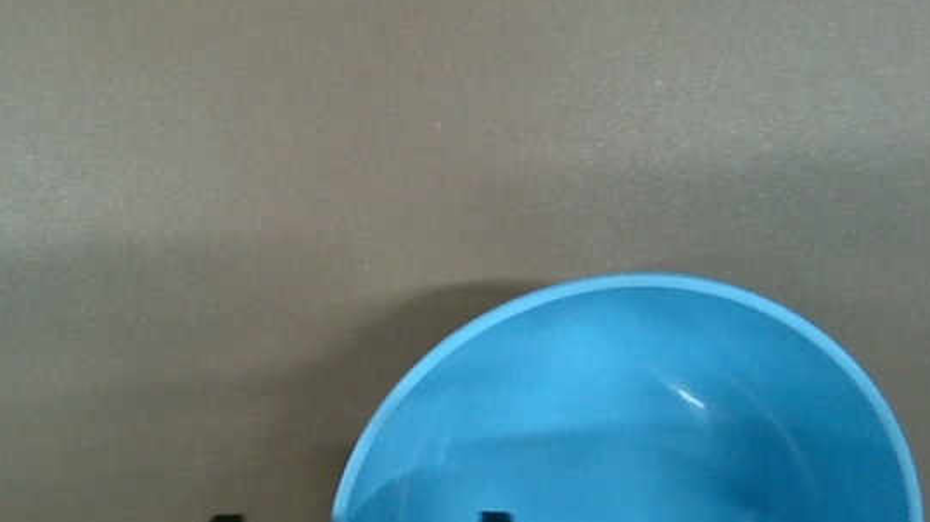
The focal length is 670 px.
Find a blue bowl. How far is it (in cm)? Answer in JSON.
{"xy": [659, 441], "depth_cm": 19.0}
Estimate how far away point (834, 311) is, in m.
0.196
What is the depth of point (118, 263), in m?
0.190
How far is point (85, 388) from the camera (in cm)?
19.5
